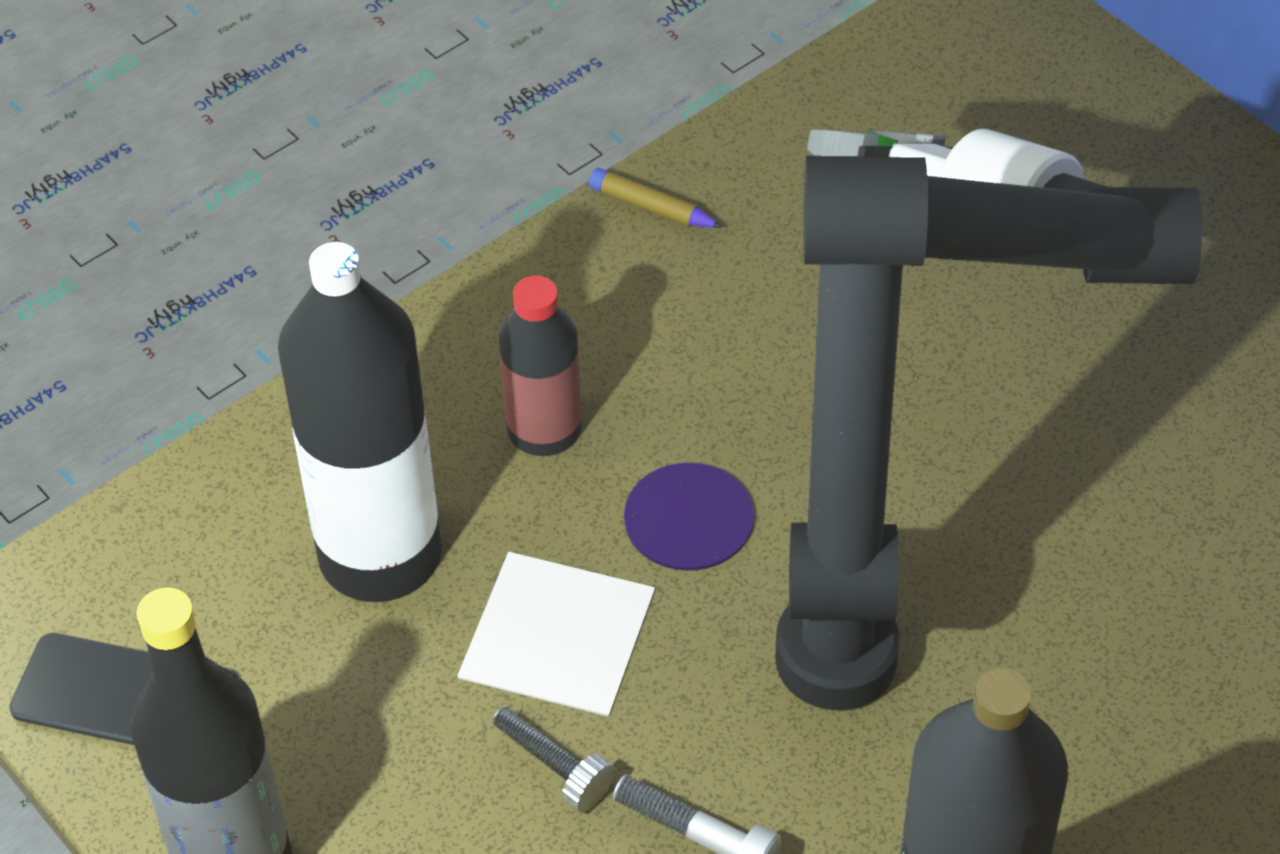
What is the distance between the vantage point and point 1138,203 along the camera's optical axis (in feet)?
5.678

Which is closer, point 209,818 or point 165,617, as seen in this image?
point 165,617

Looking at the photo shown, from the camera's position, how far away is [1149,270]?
1738 millimetres

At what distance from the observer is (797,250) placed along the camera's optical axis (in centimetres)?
207.2

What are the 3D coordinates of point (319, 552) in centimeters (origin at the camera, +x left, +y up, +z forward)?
(22.3, -8.7, 186.6)

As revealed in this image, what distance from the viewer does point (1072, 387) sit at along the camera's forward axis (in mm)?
1986

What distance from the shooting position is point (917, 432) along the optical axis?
77.24 inches

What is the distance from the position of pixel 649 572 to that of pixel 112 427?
40.22 inches

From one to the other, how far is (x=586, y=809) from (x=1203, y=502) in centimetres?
50.5

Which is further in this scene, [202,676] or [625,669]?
[625,669]

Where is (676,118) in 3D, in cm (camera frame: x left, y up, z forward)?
(-4.1, 34.5, 300.4)

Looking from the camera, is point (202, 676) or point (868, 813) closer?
point (202, 676)

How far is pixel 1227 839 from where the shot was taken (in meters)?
1.753

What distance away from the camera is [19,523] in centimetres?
267.3

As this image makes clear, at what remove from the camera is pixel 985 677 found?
1.465 meters

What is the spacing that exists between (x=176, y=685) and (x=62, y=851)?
967 mm

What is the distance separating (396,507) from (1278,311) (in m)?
0.700
